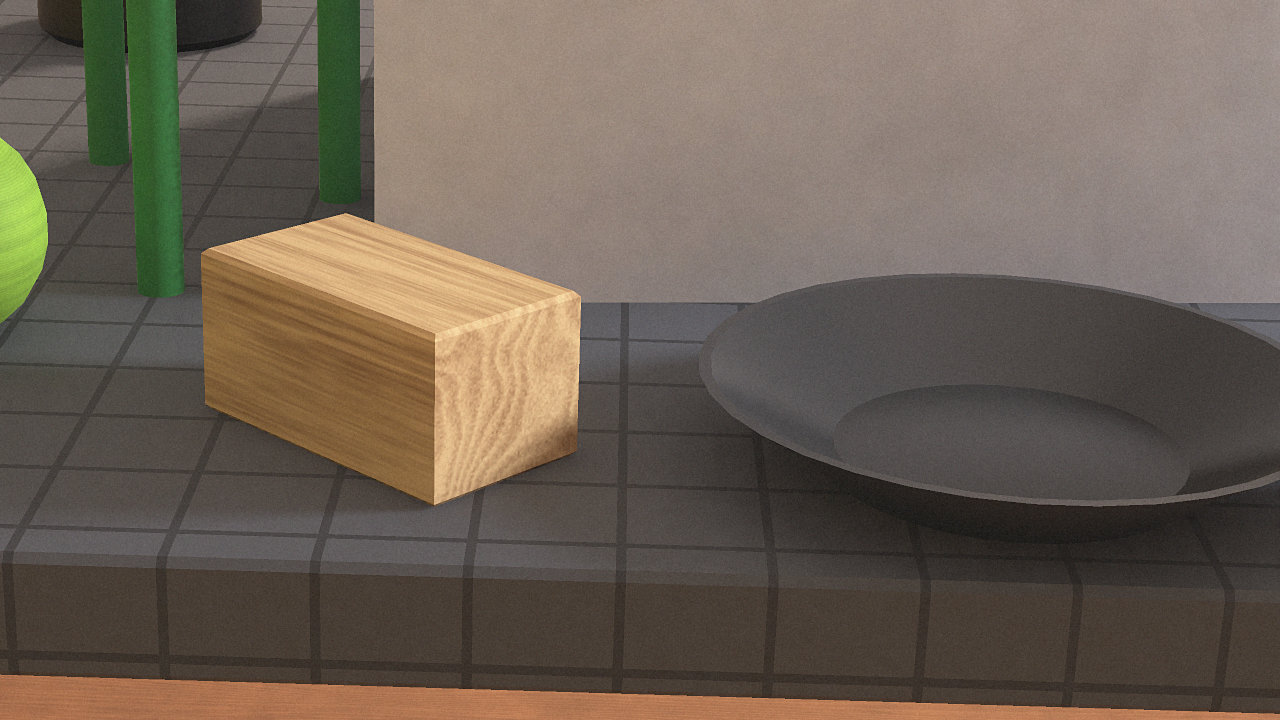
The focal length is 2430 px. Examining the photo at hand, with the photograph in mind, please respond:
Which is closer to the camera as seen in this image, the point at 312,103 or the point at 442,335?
the point at 442,335

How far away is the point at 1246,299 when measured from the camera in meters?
0.706

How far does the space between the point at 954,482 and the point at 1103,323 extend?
0.302 feet

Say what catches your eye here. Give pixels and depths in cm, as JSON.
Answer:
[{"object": "plate", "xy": [1006, 401], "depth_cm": 61.5}]

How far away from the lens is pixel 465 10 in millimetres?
654

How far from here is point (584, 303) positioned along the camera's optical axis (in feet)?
2.250

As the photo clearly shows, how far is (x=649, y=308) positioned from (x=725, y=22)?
0.083m

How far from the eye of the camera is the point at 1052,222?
69.2 centimetres

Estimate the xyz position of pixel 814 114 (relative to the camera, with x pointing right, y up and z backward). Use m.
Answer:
(0.048, 0.068, -0.674)

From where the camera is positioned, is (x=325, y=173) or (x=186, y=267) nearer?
(x=186, y=267)

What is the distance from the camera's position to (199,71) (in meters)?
0.919

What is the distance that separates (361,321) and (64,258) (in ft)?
0.618

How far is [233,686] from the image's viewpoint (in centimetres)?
221.7

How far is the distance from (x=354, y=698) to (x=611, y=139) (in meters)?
1.596

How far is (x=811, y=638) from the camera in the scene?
52.7cm

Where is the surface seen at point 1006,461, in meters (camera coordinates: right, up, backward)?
(0.087, -0.024, -0.578)

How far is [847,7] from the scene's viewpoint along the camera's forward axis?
2.178ft

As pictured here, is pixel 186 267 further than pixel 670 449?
Yes
